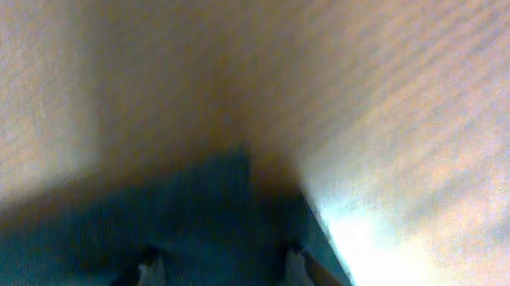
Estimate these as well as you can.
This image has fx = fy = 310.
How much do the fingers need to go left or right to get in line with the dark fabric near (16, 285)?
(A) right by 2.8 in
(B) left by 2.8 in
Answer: B
